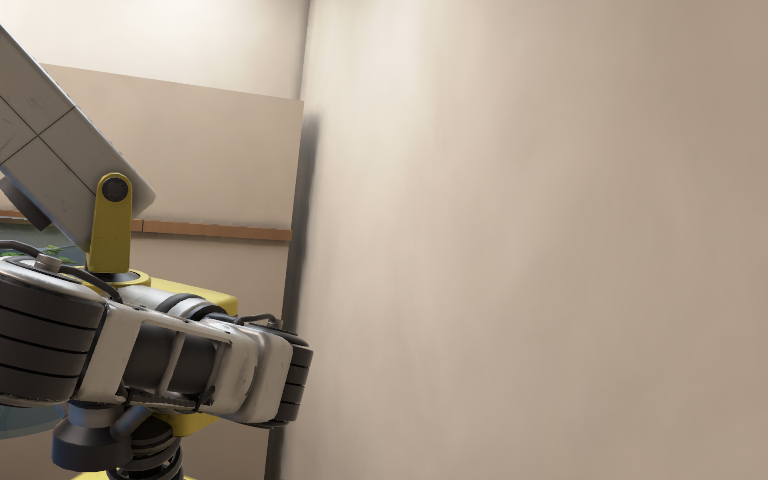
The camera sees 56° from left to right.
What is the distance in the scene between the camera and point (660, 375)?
84.8 cm

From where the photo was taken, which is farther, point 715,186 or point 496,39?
point 496,39

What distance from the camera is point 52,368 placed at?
0.447 metres

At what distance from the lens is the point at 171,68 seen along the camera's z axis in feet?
7.009

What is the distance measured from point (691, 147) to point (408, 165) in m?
0.760

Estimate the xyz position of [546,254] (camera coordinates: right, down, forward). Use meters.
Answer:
(0.240, 0.021, 1.065)

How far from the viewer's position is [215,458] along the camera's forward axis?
6.955 feet

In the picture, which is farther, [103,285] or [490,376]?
[490,376]

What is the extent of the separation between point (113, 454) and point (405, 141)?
0.926m

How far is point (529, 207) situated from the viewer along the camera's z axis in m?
1.111

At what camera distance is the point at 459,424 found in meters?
1.264

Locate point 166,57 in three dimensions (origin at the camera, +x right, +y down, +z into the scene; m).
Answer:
(-0.642, -0.539, 2.126)

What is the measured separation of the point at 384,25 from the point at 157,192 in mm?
754

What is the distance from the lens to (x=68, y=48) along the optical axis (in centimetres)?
202.2

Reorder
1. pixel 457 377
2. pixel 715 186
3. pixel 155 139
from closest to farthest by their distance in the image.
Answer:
pixel 715 186 → pixel 457 377 → pixel 155 139

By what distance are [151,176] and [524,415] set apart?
49.25 inches

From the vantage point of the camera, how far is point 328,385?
1892 millimetres

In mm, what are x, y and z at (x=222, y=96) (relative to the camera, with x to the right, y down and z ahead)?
(-438, -389, 1954)

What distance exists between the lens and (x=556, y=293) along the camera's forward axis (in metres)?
1.037

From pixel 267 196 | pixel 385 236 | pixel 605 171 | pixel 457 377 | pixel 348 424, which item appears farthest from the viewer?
pixel 267 196

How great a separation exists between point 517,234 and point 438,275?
26.8cm

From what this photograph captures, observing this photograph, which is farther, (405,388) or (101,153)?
(405,388)

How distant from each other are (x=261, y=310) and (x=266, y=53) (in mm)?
797
